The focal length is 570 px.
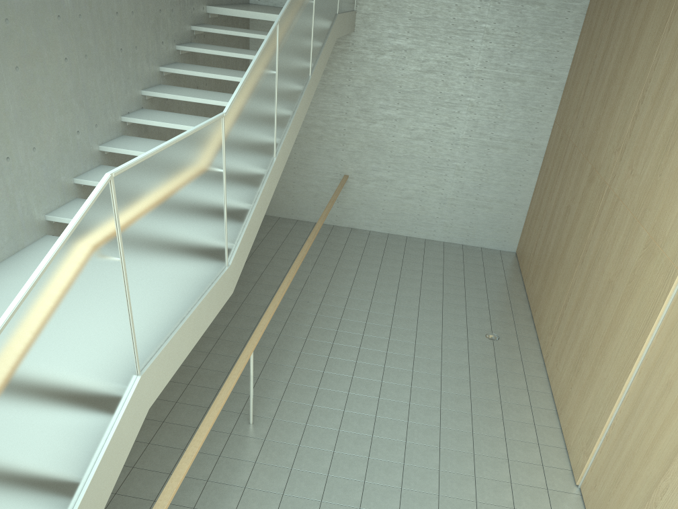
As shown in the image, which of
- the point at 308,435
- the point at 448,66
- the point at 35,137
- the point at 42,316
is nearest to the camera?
the point at 42,316

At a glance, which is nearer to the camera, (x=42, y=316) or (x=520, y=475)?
(x=42, y=316)

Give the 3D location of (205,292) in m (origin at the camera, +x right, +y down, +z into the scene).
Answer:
(-0.90, 0.25, 3.94)

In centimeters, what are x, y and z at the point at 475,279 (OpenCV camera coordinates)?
(208, 38, 897)

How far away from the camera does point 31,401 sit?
6.78 ft

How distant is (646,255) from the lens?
469cm

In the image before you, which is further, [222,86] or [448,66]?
[448,66]

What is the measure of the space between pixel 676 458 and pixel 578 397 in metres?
2.00

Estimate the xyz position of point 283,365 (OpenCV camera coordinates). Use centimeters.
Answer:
(-61, 118, 620)

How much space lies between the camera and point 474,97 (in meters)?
9.58

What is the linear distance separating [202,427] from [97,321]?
1538 millimetres

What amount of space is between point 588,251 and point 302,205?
5.46 metres

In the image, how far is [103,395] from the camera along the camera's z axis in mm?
2600

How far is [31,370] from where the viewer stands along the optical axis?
2.07 metres

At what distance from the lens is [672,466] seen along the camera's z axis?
11.0ft

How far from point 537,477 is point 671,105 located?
3179 millimetres

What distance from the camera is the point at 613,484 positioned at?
413 centimetres

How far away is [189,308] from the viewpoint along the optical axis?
3.65 metres

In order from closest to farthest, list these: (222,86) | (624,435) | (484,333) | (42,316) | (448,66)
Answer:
(42,316) → (624,435) → (484,333) → (222,86) → (448,66)

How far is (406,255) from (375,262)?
647 millimetres

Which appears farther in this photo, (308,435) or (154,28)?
(154,28)

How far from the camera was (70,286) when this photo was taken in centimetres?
232

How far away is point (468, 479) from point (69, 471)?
138 inches
